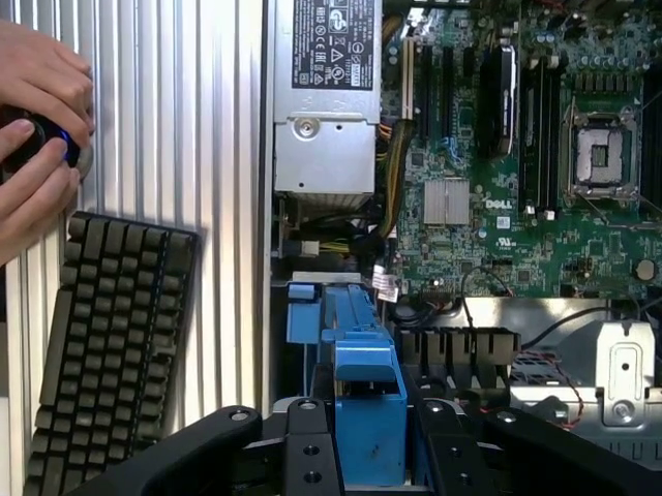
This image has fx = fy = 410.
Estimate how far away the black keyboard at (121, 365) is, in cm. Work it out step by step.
True span ≈ 12.0 cm
Opposite edges: (47, 353), (171, 374)
Apparent span = sqrt((171 - 47)^2 + (374 - 353)^2) = 126 px
Distance = focal length * true span / apparent span = 410 * 12.0 / 126 = 39.0 cm
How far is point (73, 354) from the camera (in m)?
0.39
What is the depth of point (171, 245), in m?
0.39
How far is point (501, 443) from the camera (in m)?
0.10
